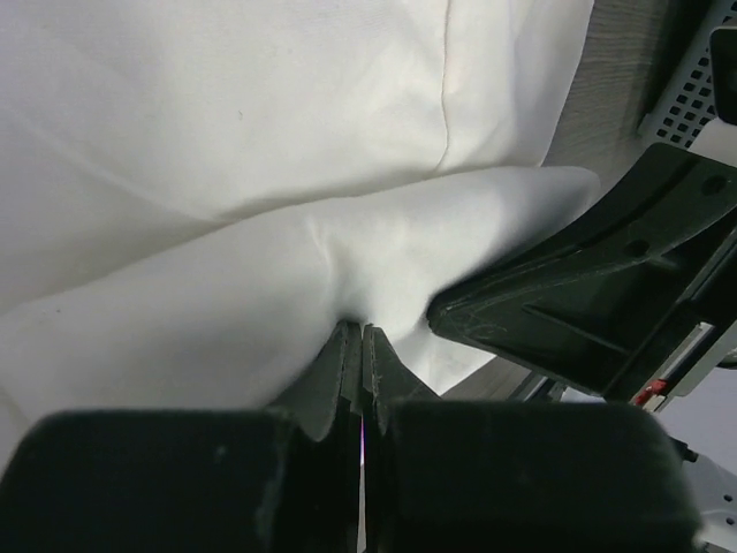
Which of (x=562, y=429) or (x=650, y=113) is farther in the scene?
(x=650, y=113)

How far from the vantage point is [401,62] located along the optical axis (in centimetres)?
13.4

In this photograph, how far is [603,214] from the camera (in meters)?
0.187

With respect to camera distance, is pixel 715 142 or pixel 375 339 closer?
pixel 375 339

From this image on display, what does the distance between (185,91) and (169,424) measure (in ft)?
0.268

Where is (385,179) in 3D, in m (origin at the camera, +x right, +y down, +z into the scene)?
(0.005, -0.034, 0.152)

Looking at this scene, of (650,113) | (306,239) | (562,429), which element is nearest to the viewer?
(562,429)

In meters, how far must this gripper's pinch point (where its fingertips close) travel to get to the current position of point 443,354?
0.072

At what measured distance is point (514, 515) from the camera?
0.029 meters

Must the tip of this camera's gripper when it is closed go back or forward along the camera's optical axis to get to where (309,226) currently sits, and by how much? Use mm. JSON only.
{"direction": "back", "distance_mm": 29}

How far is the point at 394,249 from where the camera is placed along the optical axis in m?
0.144

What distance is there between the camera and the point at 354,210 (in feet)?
0.436

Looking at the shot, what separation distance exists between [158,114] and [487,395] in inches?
13.30

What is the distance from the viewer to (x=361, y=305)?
0.149m

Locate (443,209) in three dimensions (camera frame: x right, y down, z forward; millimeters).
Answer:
(26, -24, 157)

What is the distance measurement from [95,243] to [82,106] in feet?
0.090

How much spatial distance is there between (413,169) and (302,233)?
0.060m

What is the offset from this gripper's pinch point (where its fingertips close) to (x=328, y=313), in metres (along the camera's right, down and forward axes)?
(-0.009, -0.008, -0.014)

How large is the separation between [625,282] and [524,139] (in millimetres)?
81

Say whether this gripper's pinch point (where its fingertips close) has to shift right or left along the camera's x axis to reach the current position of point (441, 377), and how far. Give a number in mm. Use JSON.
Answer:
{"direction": "right", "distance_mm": 37}

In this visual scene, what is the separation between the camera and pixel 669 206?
167 mm

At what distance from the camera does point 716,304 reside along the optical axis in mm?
172

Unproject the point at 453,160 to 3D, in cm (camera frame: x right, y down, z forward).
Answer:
(3.2, -4.6, 17.5)

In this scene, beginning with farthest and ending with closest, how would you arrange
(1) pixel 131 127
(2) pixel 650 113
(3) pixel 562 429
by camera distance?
1. (2) pixel 650 113
2. (1) pixel 131 127
3. (3) pixel 562 429

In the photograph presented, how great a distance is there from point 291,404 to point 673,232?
5.98 inches

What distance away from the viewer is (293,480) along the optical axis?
0.125 feet

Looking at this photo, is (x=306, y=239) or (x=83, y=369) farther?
(x=306, y=239)
